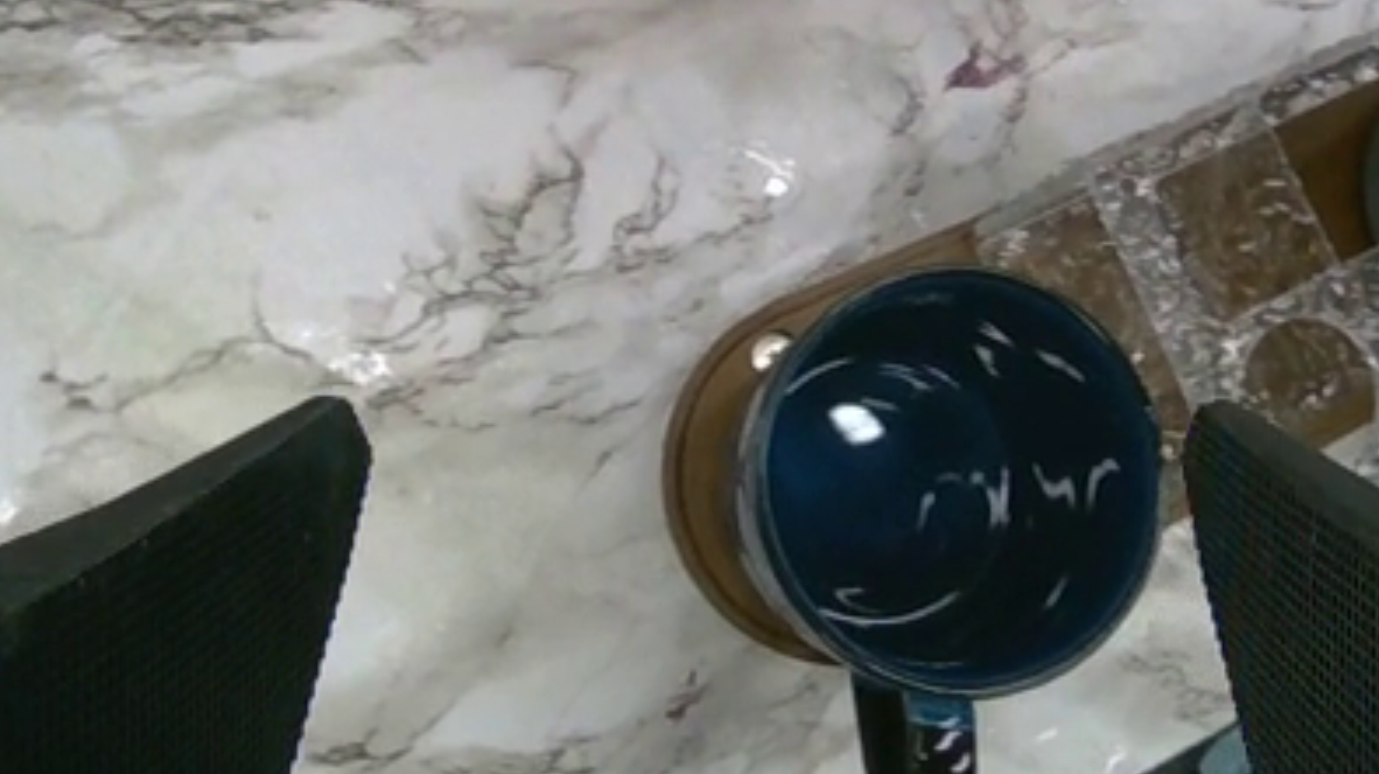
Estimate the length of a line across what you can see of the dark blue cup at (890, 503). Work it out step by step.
Real size ≈ 8.6 cm
Edges: (754, 402), (1089, 651)
Size in pixels = sqrt((1089 - 754)^2 + (651 - 402)^2) = 417 px
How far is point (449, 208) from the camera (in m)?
0.38
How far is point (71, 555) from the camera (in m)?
0.10
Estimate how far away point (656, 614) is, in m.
0.37
